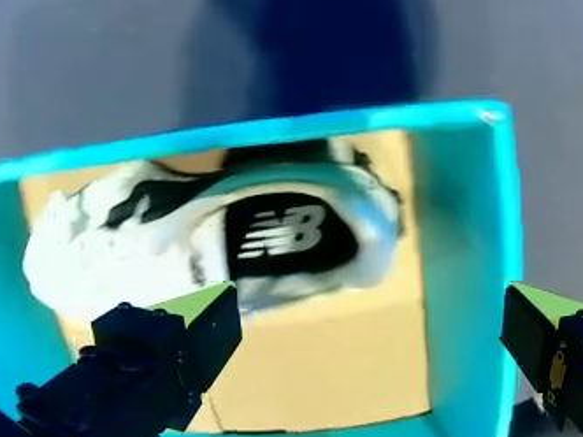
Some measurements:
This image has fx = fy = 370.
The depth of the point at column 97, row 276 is 206mm.
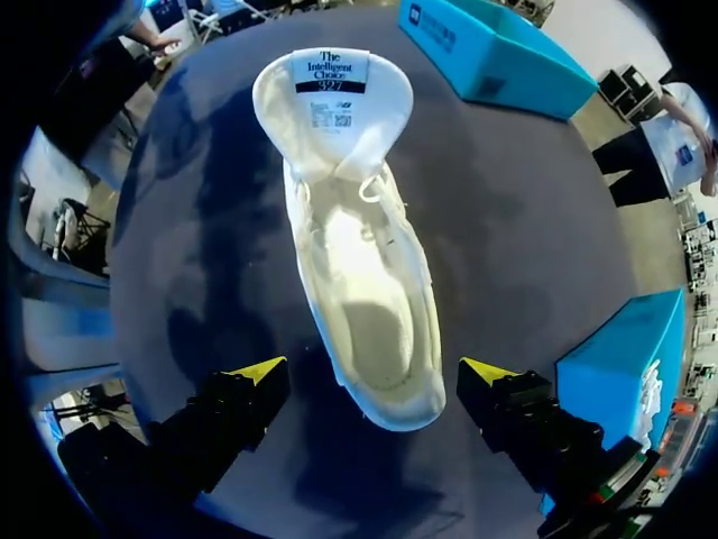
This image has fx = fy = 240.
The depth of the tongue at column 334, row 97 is 99mm.
